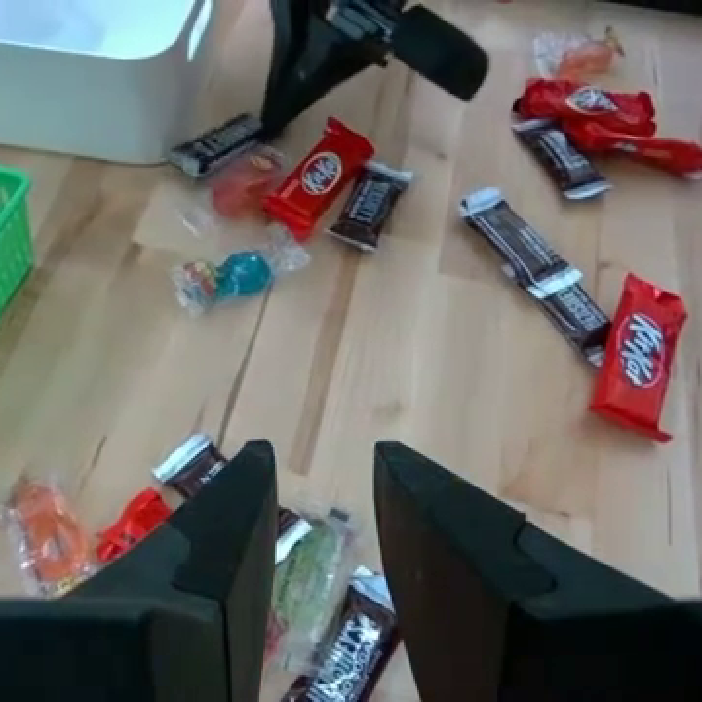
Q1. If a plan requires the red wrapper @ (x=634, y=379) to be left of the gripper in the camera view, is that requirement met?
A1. No

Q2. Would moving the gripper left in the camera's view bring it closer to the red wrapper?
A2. No

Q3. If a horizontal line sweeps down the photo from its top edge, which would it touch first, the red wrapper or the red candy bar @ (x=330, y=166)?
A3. The red candy bar

